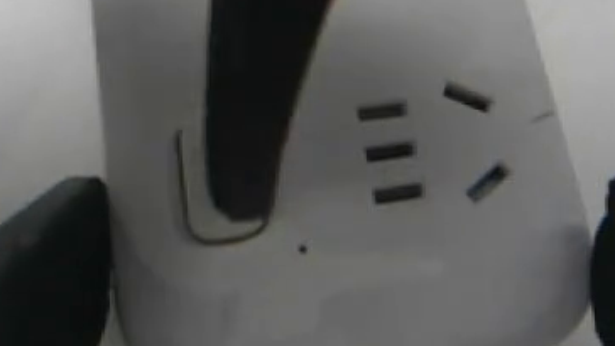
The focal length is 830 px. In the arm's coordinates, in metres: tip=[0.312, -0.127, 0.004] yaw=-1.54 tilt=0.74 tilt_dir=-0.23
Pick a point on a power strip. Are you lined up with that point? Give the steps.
Power strip: pixel (370, 275)
Going straight down, the gripper lands at: (361, 273)
Gap right in the picture ≈ 0.000 m
Gap up in the picture ≈ -0.001 m
Picture right, in the arm's axes = (cos(yaw), sin(yaw)) = (cos(-1.54), sin(-1.54)) = (0.031, -1.000)
Picture up, in the arm's axes = (-sin(yaw), cos(yaw)) = (1.000, 0.031)
Move = gap right × picture right + gap up × picture up = 0.000 × (0.031, -1.000) + (-0.001) × (1.000, 0.031) = (-0.001, 0.000) m
New position = tip + move = (0.312, -0.127) + (-0.001, 0.000) = (0.311, -0.127) m
Distance to move = √((-0.001)² + 0.000²) = 0.001 m
Lined up (within 0.02 m)? 0.001 < 0.02, so yes
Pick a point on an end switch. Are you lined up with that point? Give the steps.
End switch: pixel (193, 216)
Going straight down, the gripper lands at: (361, 273)
Gap right in the picture ≈ -0.024 m
Gap up in the picture ≈ 0.007 m
Picture right, in the arm's axes = (cos(yaw), sin(yaw)) = (cos(-1.54), sin(-1.54)) = (0.031, -1.000)
Picture up, in the arm's axes = (-sin(yaw), cos(yaw)) = (1.000, 0.031)
Move = gap right × picture right + gap up × picture up = -0.024 × (0.031, -1.000) + 0.007 × (1.000, 0.031) = (0.006, 0.024) m
New position = tip + move = (0.312, -0.127) + (0.006, 0.024) = (0.318, -0.103) m
Distance to move = √(0.006² + 0.024²) = 0.025 m
Lined up (within 0.02 m)? 0.025 ≥ 0.02, so no
